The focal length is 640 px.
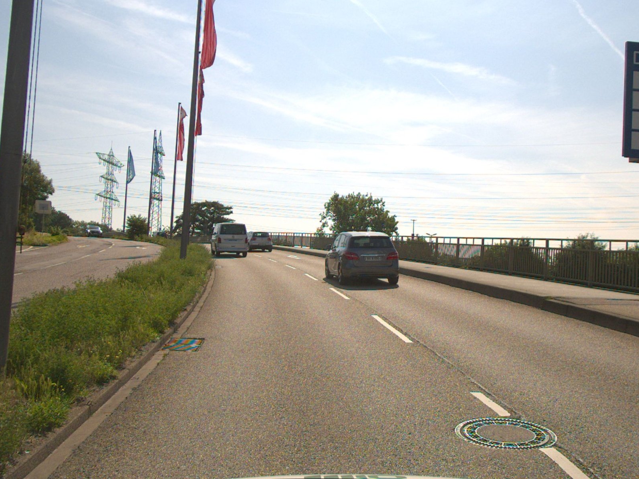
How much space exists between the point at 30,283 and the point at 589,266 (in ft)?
47.5

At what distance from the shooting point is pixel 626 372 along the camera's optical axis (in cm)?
723

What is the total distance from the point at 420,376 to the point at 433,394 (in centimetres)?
84

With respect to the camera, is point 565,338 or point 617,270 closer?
point 565,338

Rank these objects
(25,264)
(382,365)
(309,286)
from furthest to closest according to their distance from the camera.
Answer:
(25,264), (309,286), (382,365)

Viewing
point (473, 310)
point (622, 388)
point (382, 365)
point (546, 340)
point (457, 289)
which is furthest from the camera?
point (457, 289)

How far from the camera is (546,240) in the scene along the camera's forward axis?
63.7 ft

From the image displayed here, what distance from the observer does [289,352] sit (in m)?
8.56

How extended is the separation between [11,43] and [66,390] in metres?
2.97

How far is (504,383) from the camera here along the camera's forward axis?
670cm

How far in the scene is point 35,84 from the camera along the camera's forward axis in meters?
5.76

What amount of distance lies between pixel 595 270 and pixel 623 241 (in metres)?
1.44

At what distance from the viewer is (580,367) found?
7.51 meters

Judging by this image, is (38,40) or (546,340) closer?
(38,40)

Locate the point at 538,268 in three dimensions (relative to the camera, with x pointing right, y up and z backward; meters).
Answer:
(6.84, -0.87, -20.09)

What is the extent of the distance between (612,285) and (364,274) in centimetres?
637

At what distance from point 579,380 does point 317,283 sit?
44.4ft

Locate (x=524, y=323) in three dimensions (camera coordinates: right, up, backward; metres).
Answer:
(3.50, -1.38, -11.02)

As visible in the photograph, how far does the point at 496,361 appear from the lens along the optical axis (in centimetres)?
788

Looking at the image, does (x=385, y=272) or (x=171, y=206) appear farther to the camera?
(x=171, y=206)

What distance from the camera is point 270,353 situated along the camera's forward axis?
27.8 ft

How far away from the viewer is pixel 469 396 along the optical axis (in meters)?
6.21

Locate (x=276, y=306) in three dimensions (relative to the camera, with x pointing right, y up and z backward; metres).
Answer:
(-0.93, -1.38, -13.88)
